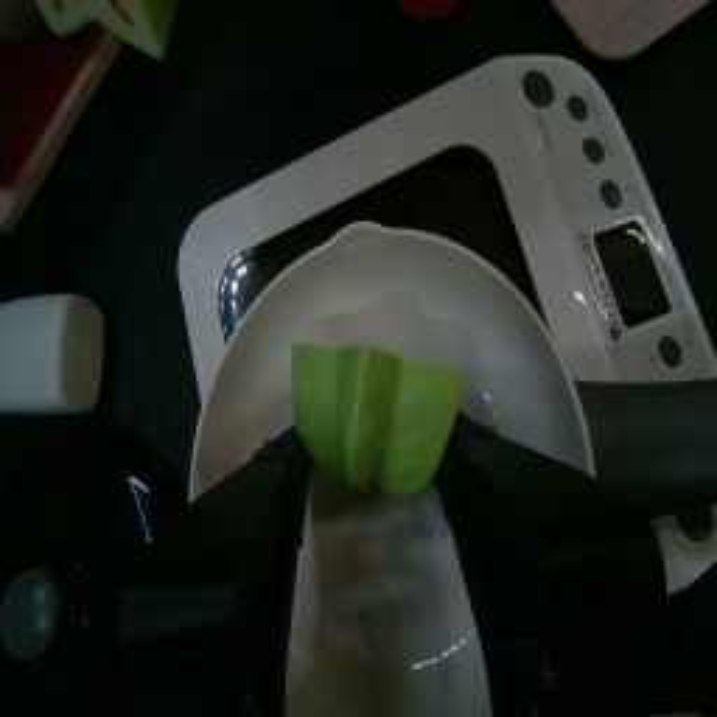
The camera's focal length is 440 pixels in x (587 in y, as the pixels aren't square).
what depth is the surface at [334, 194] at About 0.166 meters
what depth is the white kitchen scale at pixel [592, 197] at About 0.158 meters
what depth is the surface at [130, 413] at About 0.197 meters
